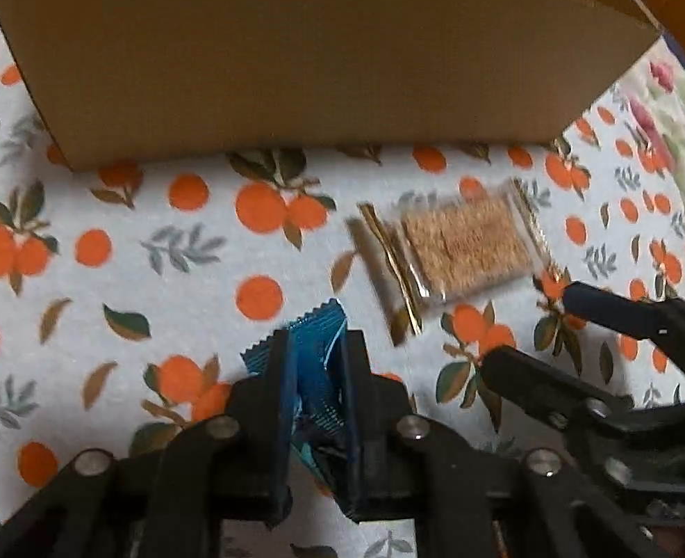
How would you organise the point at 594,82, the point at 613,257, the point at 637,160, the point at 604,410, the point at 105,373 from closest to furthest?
1. the point at 604,410
2. the point at 105,373
3. the point at 594,82
4. the point at 613,257
5. the point at 637,160

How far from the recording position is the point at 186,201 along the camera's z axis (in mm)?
192

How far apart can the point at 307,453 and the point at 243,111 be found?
13.8 centimetres

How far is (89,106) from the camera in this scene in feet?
0.458

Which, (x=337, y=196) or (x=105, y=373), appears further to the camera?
(x=337, y=196)

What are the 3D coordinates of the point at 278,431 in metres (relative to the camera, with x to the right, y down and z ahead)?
(-0.013, 0.031, 0.083)

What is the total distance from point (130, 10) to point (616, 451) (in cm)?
19.9

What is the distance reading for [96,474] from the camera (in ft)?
0.210

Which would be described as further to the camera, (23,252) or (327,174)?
(327,174)

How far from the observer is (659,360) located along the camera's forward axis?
24.2cm

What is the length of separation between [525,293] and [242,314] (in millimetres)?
152

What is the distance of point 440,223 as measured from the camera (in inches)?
7.94

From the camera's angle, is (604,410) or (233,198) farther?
(233,198)

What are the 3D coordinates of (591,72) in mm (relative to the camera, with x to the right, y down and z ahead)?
(140, -109, 186)

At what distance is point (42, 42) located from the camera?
0.100m

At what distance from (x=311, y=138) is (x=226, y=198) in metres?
0.052

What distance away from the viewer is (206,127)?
177 millimetres

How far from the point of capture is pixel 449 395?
196mm

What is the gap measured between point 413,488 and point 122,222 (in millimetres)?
171

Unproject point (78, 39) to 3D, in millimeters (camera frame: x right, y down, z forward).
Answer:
(-87, -77, 105)

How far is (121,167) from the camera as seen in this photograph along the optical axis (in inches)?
7.38

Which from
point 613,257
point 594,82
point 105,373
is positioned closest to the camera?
point 105,373

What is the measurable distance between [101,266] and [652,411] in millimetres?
226
